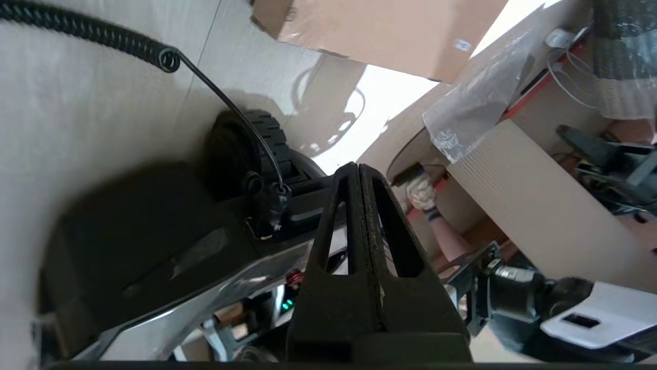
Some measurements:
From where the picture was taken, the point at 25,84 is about 28.5 cm away.
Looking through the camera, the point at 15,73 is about 27.9 cm away.
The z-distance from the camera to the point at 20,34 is 25.8 cm.
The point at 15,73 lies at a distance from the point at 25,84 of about 1.0 cm.
